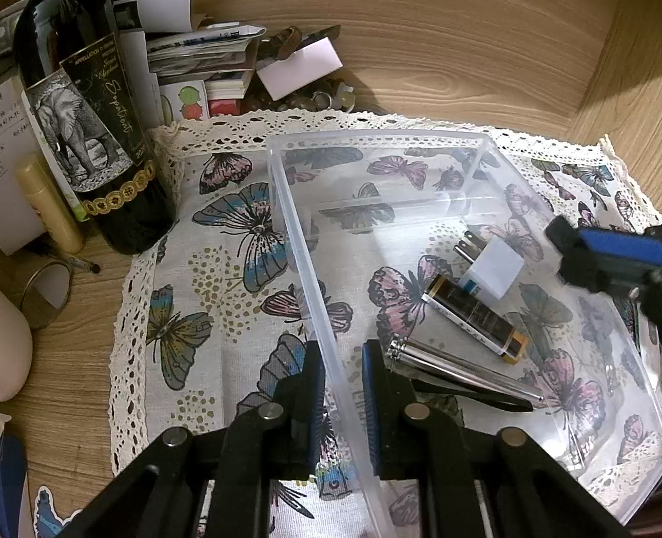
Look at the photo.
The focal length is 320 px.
1. What is the distance between the camera and the spot at (610, 292)?
Approximately 9.4 cm.
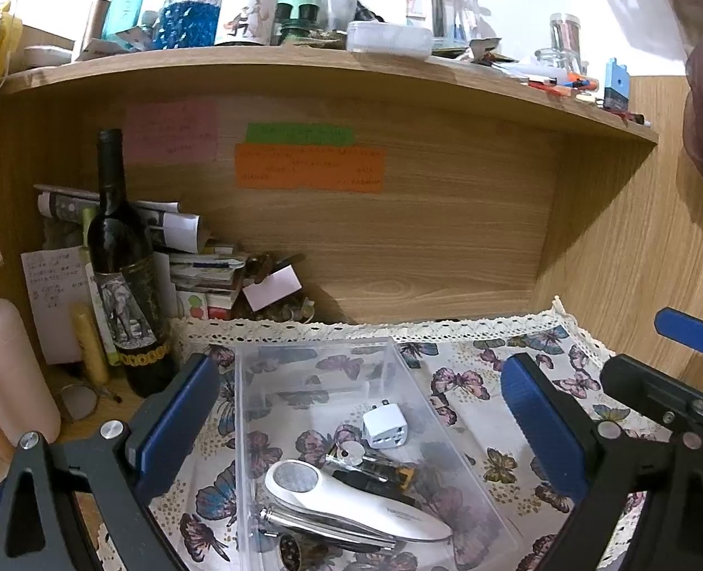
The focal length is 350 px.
2. What is the distance between the camera and the spot at (569, 210)?
Approximately 48.2 cm.
